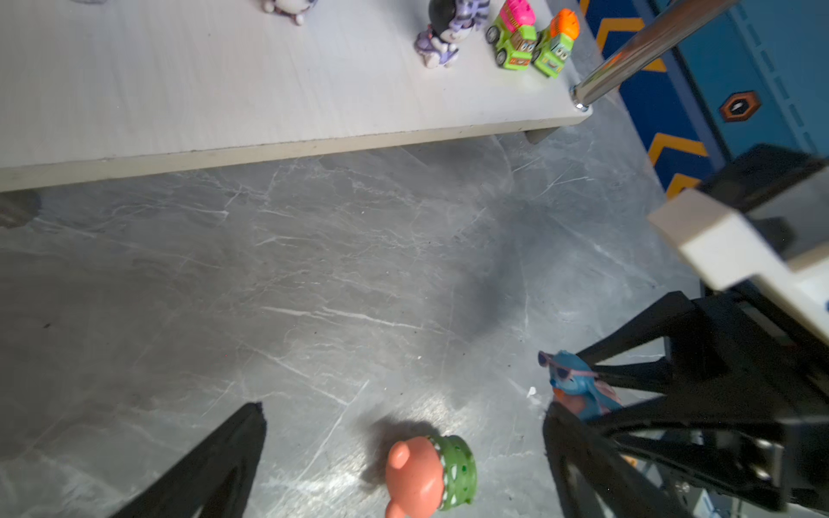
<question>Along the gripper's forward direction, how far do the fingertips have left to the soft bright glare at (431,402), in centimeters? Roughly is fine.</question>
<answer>~10 cm</answer>
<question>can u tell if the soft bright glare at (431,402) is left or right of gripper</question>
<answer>right</answer>
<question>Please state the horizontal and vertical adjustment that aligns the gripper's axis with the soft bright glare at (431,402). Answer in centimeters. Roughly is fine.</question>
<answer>right 2 cm; down 12 cm</answer>
